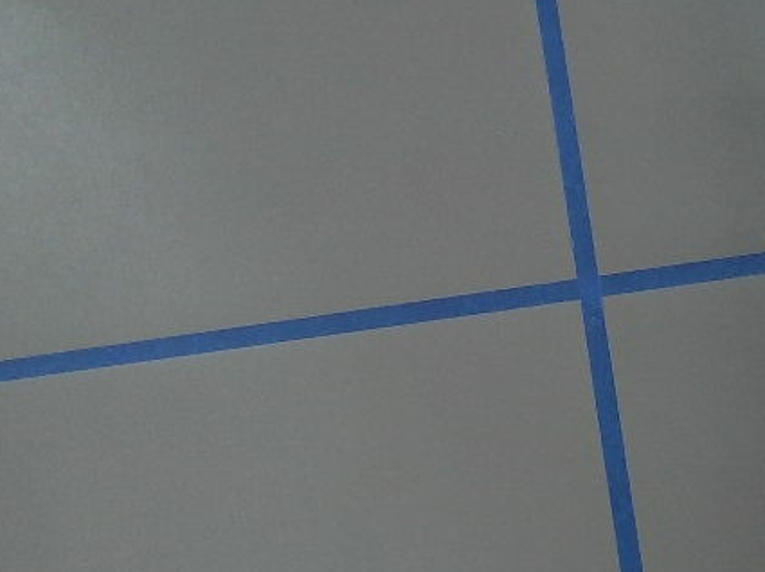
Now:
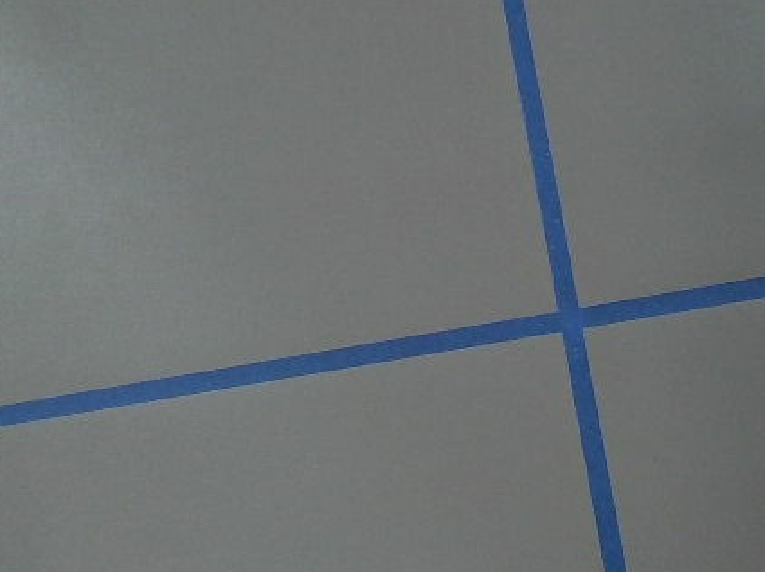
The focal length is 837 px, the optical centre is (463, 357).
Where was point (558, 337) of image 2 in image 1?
[577, 305]
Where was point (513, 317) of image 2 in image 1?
[532, 283]
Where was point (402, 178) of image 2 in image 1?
[422, 139]
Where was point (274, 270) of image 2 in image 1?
[289, 229]
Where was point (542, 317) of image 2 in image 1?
[561, 284]
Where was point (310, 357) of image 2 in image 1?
[323, 318]
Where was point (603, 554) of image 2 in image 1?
[616, 526]
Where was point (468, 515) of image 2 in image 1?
[480, 483]
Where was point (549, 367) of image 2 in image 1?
[567, 336]
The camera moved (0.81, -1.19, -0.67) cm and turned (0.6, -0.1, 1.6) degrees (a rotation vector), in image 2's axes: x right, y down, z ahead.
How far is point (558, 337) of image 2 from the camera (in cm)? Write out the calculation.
Same point in image 1: (577, 305)
Lens distortion: small
With the camera's turn undone = (577, 305) rotated by (-0.6, 0.1, -1.6) degrees = (577, 311)
Shift in y = 311 − 337 = -26 px
Pixels from centre = 311 − 357 = -46 px
Depth = (focal length × move down − pixels from centre × move ahead) ÷ shift = (837 × (-1.19) − (-46) × (-0.67)) ÷ (-26) = (-996.03 − 30.82) ÷ (-26) = -1026.85 ÷ (-26) = 39.5 cm
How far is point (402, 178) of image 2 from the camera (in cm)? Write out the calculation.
Same point in image 1: (422, 139)
Lens distortion: small
With the camera's turn undone = (422, 139) rotated by (-0.6, 0.1, -1.6) degrees = (418, 150)
Shift in y = 150 − 178 = -28 px
Pixels from centre = 150 − 357 = -207 px
Depth = (focal length × move down − pixels from centre × move ahead) ÷ shift = (837 × (-1.19) − (-207) × (-0.67)) ÷ (-28) = (-996.03 − 138.69) ÷ (-28) = -1134.72 ÷ (-28) = 40.5 cm
